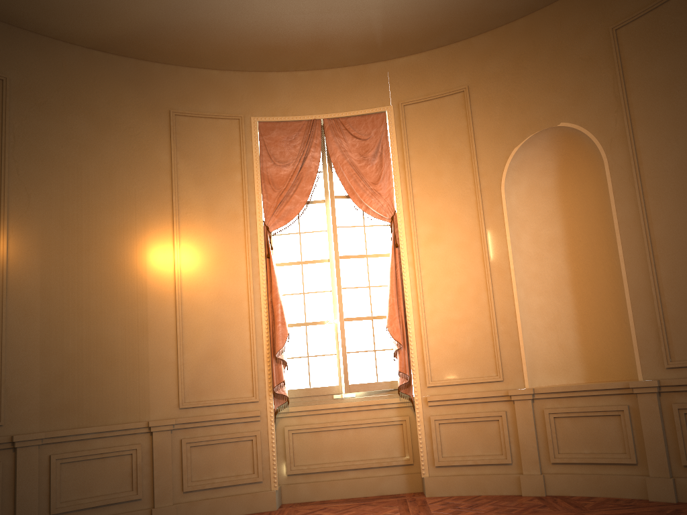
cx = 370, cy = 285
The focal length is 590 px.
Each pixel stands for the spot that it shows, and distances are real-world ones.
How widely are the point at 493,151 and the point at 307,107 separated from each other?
6.36 feet

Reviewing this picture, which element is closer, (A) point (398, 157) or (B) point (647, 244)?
(B) point (647, 244)

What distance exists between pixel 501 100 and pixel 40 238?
4.20 m

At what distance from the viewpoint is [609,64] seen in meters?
4.94

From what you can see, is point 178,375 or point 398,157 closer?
point 178,375

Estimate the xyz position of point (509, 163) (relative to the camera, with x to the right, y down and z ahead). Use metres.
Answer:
(1.27, -1.12, 5.45)

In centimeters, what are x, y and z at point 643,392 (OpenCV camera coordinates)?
(208, 82, 454)

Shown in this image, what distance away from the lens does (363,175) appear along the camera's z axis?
593 centimetres

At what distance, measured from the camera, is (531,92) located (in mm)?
5396

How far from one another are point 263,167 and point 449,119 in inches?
74.1

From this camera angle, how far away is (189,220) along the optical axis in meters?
5.59

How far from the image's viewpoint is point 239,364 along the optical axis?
18.0ft

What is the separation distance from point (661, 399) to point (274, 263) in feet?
11.5

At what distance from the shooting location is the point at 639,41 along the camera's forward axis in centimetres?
475

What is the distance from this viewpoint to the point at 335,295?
591 cm

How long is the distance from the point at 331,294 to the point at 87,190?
94.0 inches

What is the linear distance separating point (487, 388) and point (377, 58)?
11.2 ft

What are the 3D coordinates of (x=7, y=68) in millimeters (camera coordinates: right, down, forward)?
(-3006, -1787, 4914)

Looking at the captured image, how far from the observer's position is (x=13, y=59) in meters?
4.97

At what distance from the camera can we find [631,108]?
4781 mm

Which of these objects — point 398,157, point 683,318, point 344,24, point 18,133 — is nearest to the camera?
point 683,318

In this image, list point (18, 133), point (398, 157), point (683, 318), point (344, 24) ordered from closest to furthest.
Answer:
point (683, 318) < point (18, 133) < point (344, 24) < point (398, 157)

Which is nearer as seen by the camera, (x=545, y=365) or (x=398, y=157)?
(x=545, y=365)
